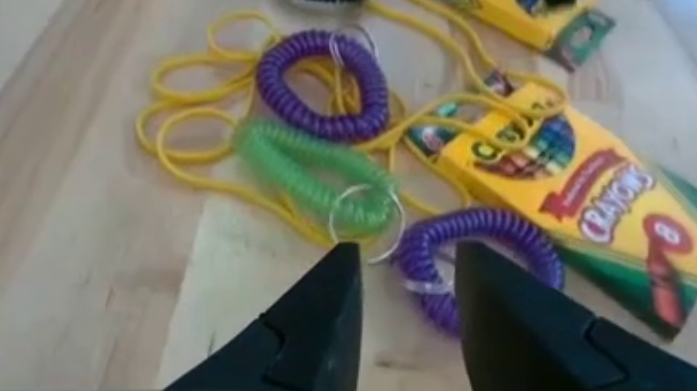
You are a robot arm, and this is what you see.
(1) In this image, is point column 617, row 202 over 300 millimetres away from the camera? Answer yes or no.
Solution: No.
(2) Could you tell me how far apart point column 685, row 84 and point column 641, row 368 really are? Report lengths in millimeters. Digits only.
Solution: 283
(3) What's the range from the camera to point column 472, row 33? Report lengths in millimeters. Digits only.
Solution: 283
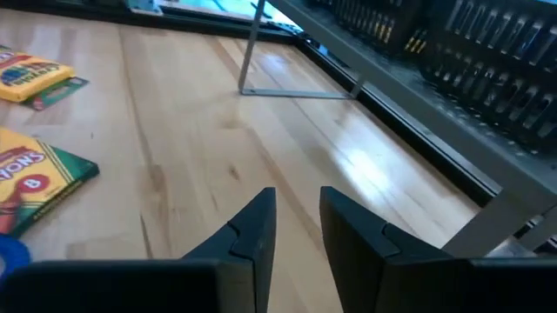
(4) In this image, is point column 183, row 107 over 800 millimetres away from the camera? Answer yes or no.
Solution: No.
(5) Could you tell me how far apart point column 363, row 208 and point column 436, row 66 really are? Report lengths in millimeters. Digits only.
Solution: 132
(6) What's the range from the camera to point column 363, row 208? Report lengths in millimeters. Digits only.
Solution: 86
